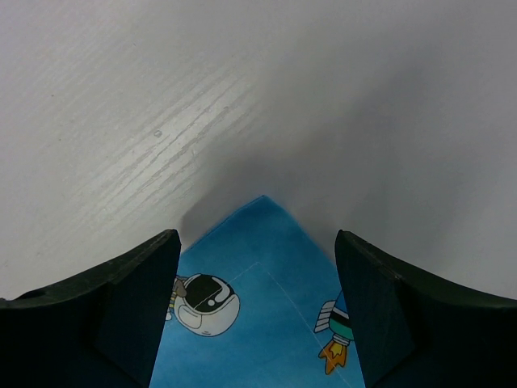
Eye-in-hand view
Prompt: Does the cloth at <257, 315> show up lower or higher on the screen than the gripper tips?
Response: lower

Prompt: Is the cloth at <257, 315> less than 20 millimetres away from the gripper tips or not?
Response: nope

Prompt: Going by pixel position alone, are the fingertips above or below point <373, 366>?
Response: above

